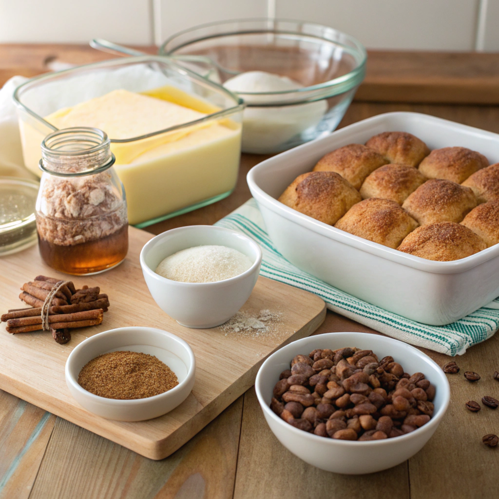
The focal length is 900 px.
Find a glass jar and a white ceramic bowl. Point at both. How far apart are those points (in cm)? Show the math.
Glass jar: pixel (81, 203), depth ≈ 69.5 cm
White ceramic bowl: pixel (345, 448), depth ≈ 53.4 cm
Difference across the image ≈ 24.2 cm
Depth difference = 69.5 − 53.4 = 16.1 cm
Total distance = √(difference across the image² + depth difference²) = √(24.2² + 16.1²) = 29.1 cm
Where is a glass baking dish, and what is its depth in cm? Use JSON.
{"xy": [158, 153], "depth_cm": 77.0}
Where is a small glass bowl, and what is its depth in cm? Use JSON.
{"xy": [283, 58], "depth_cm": 106.4}
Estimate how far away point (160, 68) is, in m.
0.92
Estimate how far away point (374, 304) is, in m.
0.68
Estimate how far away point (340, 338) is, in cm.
61.0
